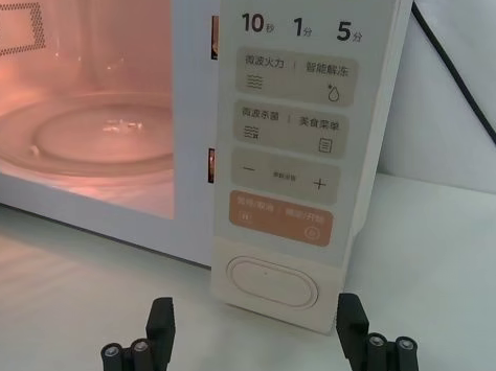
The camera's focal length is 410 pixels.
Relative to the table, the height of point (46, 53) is 3.9 inches.
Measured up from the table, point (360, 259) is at 0.0 inches.
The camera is 8.4 inches above the table.
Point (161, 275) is 0.0 inches above the table.
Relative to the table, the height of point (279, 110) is 5.9 inches.
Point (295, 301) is 1.3 inches above the table.
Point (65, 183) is 1.7 inches above the table.
